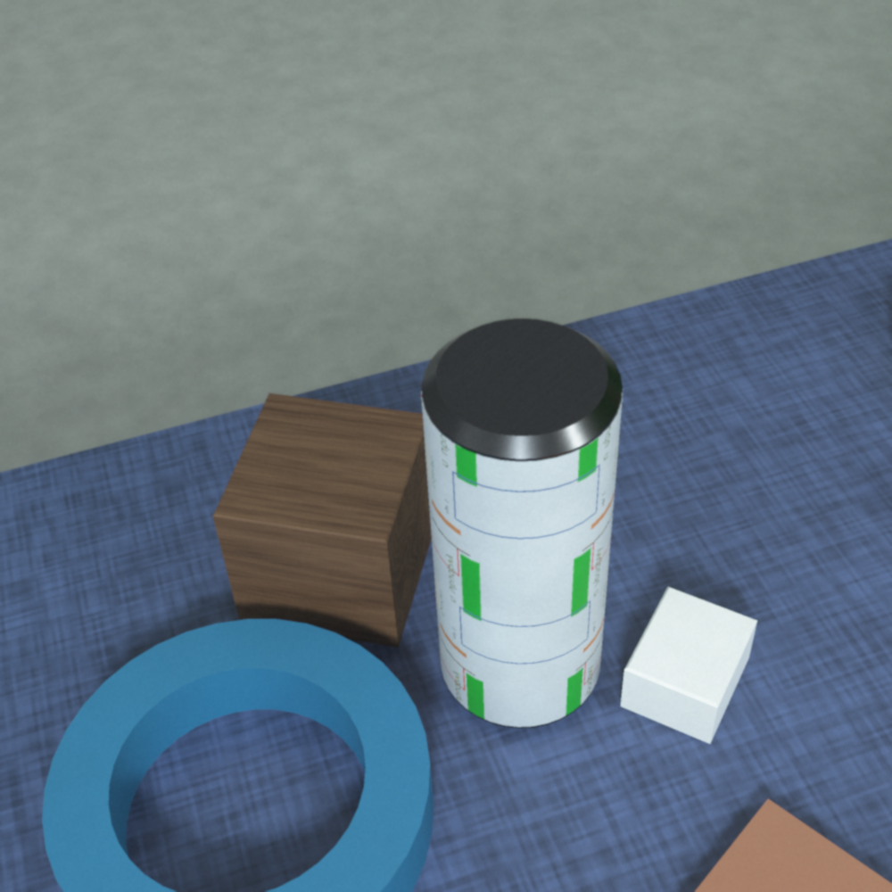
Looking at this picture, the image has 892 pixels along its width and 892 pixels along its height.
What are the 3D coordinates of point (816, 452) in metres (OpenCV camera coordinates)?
(0.142, 0.003, 0.501)

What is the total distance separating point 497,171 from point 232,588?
73.39 inches

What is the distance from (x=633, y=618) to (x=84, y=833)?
192mm

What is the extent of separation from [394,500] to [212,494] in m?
0.110

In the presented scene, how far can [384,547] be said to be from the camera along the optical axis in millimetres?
406

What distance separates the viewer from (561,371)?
342 mm

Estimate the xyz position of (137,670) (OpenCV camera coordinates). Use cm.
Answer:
(-9.8, 7.1, 41.5)

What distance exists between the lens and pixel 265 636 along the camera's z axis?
16.60 inches

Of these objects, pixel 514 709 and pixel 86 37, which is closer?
pixel 514 709

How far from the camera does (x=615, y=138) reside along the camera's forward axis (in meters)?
2.281

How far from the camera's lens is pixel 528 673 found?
1.297ft

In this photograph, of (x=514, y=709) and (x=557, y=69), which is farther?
(x=557, y=69)

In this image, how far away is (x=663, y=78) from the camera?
2412 millimetres

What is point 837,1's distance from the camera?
258.2 centimetres

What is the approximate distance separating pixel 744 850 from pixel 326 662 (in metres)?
0.138

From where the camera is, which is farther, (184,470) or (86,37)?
(86,37)

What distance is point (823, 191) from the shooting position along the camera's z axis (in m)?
2.152
